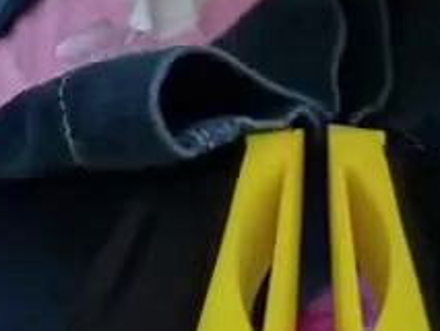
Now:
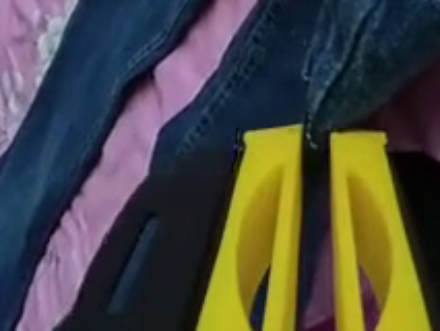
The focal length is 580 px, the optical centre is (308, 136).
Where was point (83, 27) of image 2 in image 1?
out of view
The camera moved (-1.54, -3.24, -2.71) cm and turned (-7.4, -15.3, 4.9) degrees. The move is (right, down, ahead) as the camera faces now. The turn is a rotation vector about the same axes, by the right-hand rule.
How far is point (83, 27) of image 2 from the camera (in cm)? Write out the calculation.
Same point in image 1: out of view, so can't triangulate
Depth by eye: about 52.2 cm
